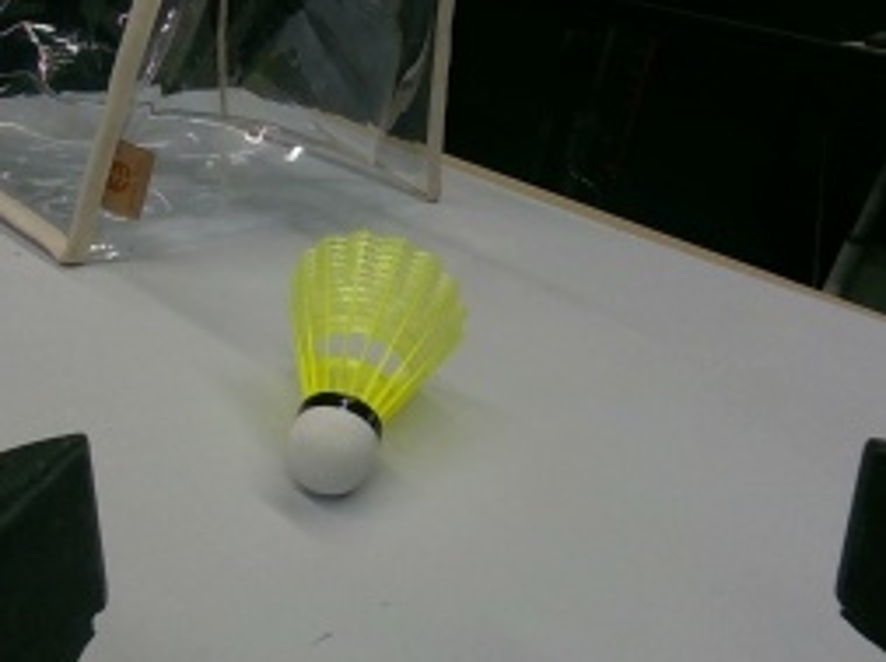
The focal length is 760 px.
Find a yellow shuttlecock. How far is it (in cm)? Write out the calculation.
Location: (376, 306)
Edges: (301, 361), (437, 364)
Apparent span = √((437 − 301)² + (364 − 361)²) = 136 px
True span ≈ 4.5 cm
Depth = focal length × true span / apparent span = 760 × 4.5 / 136 = 25.1 cm
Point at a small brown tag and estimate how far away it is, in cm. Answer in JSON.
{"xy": [131, 173], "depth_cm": 33.4}
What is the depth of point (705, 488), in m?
0.260
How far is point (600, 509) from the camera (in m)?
0.242
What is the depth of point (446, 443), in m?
0.261
